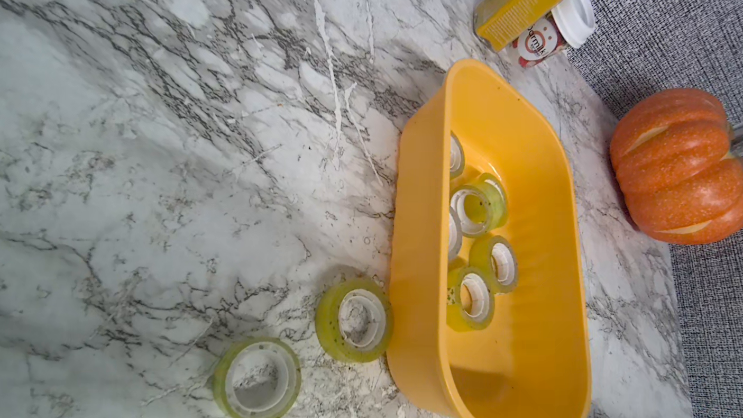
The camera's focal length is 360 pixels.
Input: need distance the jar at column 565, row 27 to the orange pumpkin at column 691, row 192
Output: around 26.9 cm
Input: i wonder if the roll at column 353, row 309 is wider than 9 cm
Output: no
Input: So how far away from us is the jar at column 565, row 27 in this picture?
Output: around 37.3 cm
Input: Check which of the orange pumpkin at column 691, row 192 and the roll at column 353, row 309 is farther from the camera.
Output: the orange pumpkin
